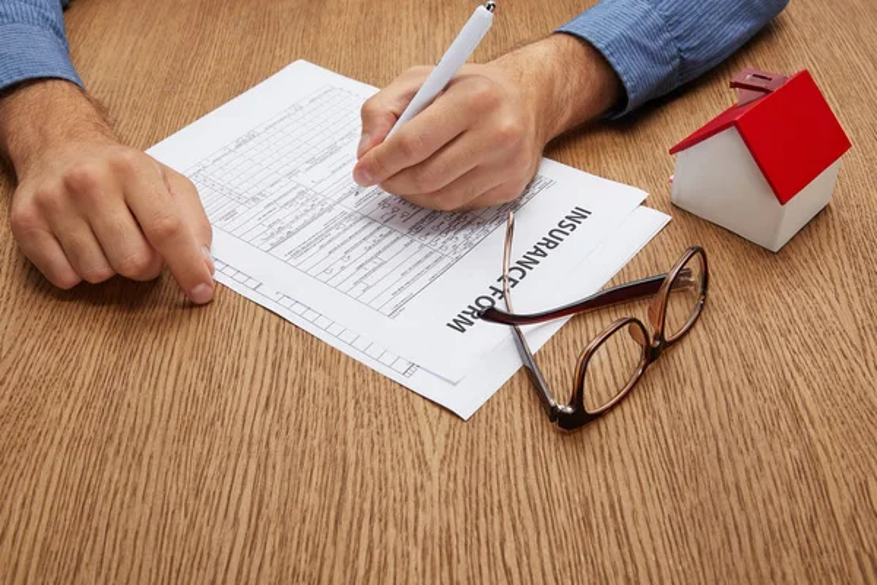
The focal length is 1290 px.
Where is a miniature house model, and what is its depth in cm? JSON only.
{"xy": [763, 160], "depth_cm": 79.7}
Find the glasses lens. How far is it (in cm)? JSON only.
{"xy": [614, 366], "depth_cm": 77.4}
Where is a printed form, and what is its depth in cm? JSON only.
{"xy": [373, 228], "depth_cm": 87.8}
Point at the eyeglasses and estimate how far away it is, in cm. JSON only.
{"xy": [616, 341], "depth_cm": 78.9}
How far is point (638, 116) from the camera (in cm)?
98.0
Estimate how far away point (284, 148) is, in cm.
96.1
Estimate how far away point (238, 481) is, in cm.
72.7
